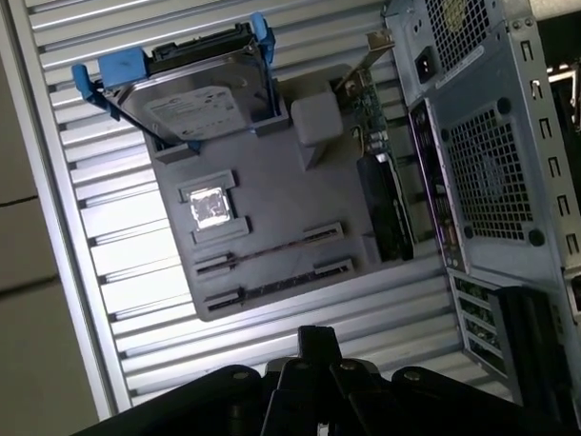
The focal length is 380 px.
As far as I can tell, the surface at [200, 89] is 10 inches from the camera.
Measured in 3D, the distance from the surface at [539, 415] to the surface at [27, 211] is 57 inches.
Between the surface at [190, 244] and the surface at [39, 316], the lens is nearest to the surface at [190, 244].
